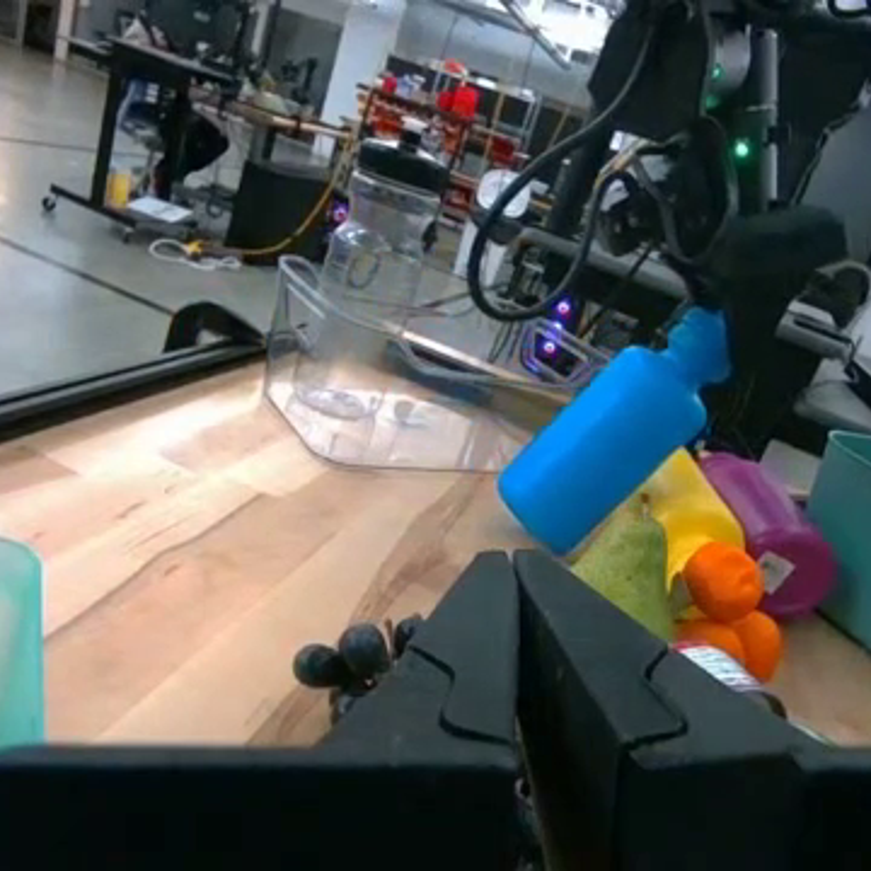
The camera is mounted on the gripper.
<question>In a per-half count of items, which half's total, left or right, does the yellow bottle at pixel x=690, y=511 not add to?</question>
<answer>left</answer>
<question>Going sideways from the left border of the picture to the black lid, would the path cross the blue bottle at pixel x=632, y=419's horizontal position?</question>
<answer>no</answer>
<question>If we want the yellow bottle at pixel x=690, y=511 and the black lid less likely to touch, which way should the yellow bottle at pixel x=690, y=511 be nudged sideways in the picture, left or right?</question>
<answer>right</answer>
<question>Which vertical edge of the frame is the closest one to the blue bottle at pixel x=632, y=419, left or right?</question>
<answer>right</answer>
